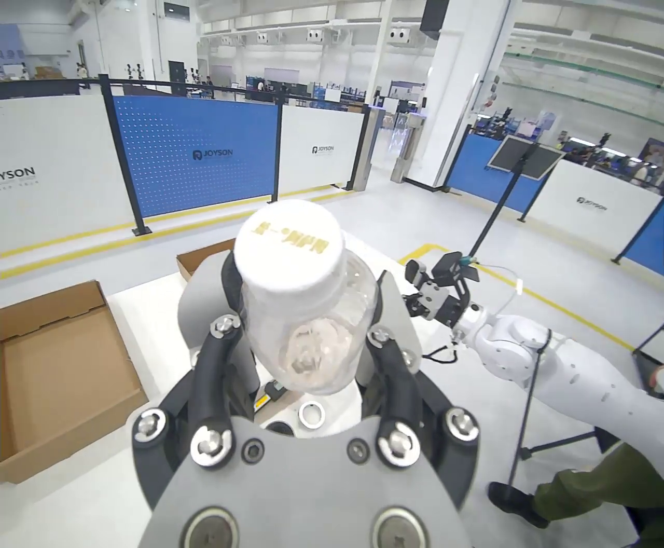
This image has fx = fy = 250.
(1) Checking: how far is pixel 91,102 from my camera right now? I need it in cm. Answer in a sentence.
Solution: Pixel 91,102 sits 154.8 centimeters from the camera.
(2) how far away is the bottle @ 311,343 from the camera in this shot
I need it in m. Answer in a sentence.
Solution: The estimated depth of the bottle @ 311,343 from the camera is 0.103 meters.
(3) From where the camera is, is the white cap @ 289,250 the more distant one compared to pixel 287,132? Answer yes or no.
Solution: No
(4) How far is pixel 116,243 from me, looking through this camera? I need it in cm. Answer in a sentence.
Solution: The estimated depth of pixel 116,243 from the camera is 203.6 centimeters.
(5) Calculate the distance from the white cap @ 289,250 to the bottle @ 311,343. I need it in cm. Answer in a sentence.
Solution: The white cap @ 289,250 and the bottle @ 311,343 are 4.2 centimeters apart.
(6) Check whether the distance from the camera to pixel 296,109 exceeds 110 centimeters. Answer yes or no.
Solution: Yes
